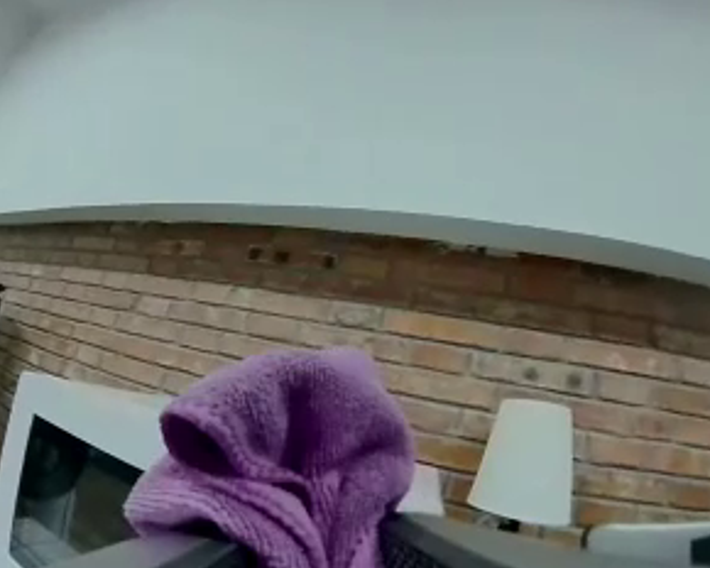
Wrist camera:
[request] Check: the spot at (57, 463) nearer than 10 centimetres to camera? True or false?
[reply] False.
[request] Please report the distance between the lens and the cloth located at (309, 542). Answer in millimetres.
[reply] 84 millimetres.
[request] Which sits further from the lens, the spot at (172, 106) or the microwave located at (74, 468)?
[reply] The spot at (172, 106).
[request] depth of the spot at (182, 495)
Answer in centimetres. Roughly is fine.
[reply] 8 centimetres.
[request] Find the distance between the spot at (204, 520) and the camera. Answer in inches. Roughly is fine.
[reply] 3 inches.
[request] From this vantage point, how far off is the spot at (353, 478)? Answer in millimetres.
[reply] 96 millimetres.
